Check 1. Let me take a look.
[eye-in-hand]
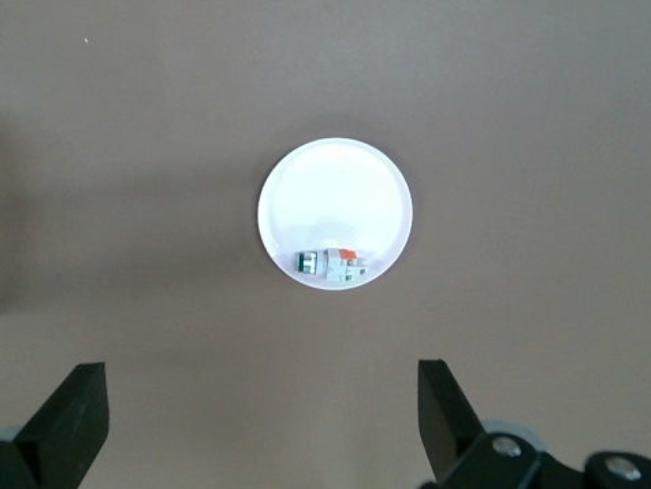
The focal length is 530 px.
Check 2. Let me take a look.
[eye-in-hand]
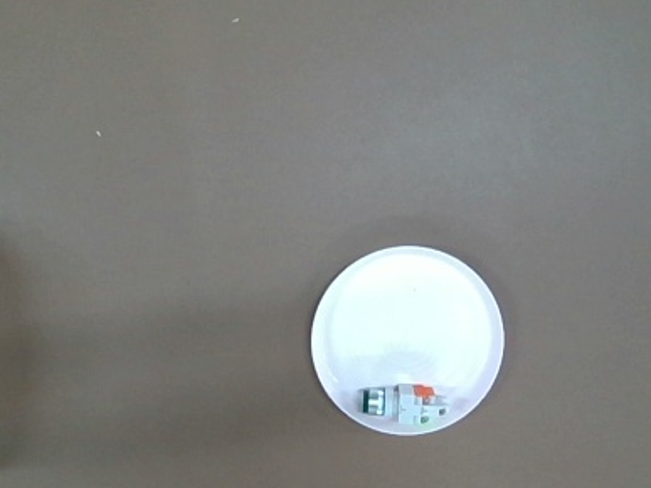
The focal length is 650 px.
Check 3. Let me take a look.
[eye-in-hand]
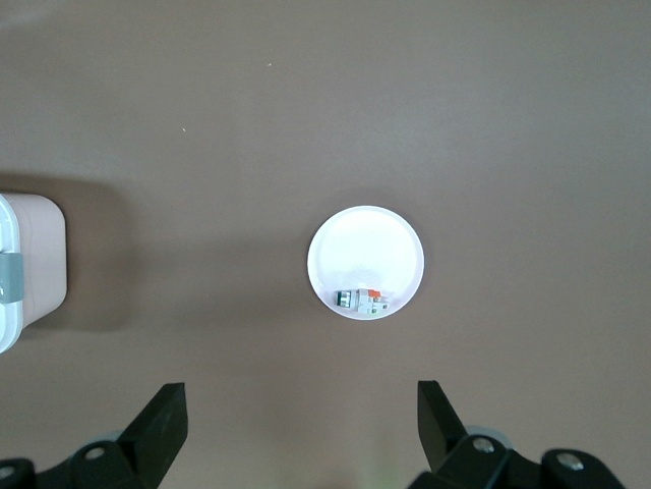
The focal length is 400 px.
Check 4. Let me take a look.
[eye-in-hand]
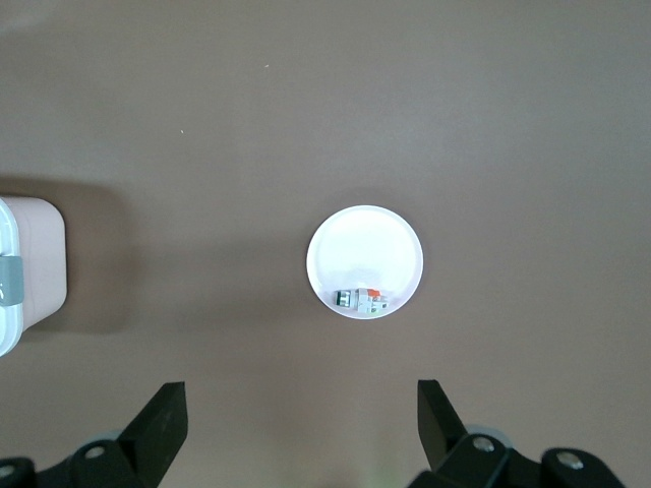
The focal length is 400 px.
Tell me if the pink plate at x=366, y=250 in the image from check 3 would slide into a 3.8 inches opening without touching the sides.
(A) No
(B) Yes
(A) No
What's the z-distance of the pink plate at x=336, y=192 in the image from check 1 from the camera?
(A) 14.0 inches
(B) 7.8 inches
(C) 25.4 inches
(C) 25.4 inches
